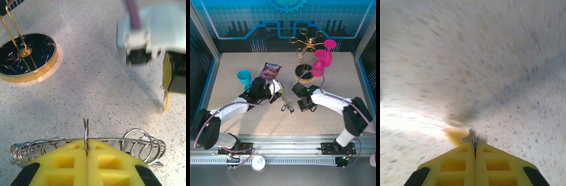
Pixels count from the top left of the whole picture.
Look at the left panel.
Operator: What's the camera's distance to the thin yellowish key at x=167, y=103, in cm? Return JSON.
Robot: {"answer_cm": 25.8}
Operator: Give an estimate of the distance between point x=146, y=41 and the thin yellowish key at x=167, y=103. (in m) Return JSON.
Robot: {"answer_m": 0.162}
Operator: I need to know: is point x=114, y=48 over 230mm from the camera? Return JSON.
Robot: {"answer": true}
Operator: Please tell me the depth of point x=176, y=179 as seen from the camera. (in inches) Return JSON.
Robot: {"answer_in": 8.2}
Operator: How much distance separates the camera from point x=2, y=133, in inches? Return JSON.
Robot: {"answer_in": 10.2}
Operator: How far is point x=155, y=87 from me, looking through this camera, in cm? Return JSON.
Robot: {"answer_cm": 29.8}
